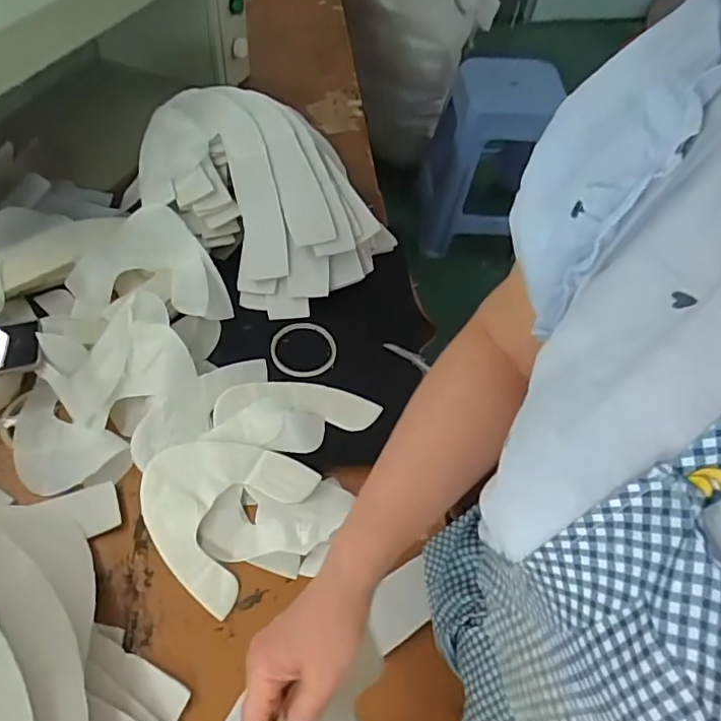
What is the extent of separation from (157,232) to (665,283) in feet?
2.200

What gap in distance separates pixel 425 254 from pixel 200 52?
97.6cm

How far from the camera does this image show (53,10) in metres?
0.773

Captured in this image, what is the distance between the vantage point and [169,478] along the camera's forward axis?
0.608 metres

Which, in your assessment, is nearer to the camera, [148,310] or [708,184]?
[708,184]

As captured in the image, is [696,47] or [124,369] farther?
[124,369]

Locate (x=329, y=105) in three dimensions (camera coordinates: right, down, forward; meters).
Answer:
(-0.064, -0.465, 1.094)

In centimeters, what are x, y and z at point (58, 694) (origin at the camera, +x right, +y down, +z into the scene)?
(-25.6, 28.3, 43.6)

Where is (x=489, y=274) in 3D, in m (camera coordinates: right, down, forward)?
(0.419, -0.276, 1.980)

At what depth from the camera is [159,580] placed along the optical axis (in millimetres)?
559

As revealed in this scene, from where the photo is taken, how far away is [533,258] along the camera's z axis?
0.960ft

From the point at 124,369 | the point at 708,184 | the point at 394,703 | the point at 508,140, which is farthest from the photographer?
the point at 508,140

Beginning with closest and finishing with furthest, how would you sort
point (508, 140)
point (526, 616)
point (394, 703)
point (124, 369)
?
1. point (526, 616)
2. point (394, 703)
3. point (124, 369)
4. point (508, 140)

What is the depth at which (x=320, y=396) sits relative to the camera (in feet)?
2.255

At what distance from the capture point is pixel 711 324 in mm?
214

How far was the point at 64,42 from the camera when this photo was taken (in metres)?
0.844

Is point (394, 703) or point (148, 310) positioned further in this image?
point (148, 310)

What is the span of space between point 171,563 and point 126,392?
0.707 ft

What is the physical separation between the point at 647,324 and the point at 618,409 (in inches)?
1.36

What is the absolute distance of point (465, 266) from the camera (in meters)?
1.927

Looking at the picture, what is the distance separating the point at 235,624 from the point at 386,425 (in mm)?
278

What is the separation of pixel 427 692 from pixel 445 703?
19 mm

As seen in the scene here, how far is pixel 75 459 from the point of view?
61.6cm
